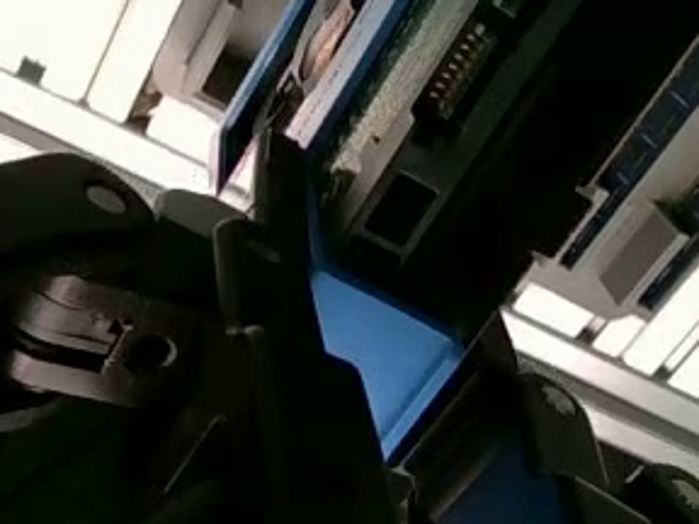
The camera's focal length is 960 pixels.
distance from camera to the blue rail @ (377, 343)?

132 mm

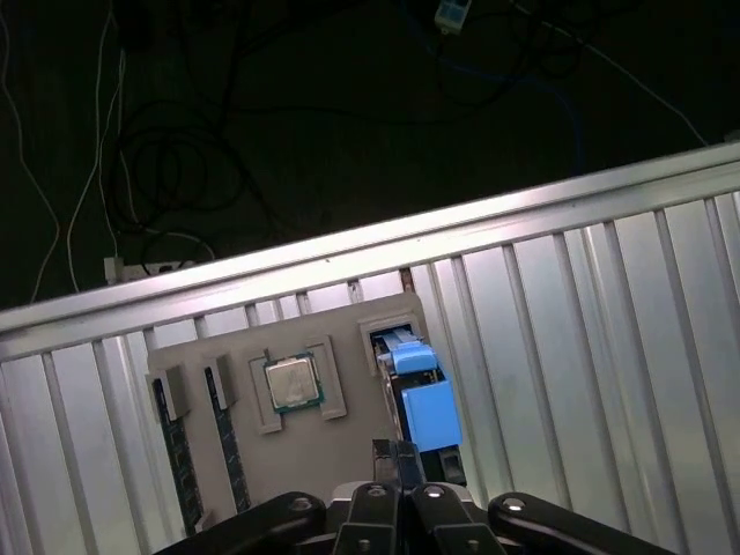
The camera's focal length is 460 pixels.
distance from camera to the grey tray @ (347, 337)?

339 mm

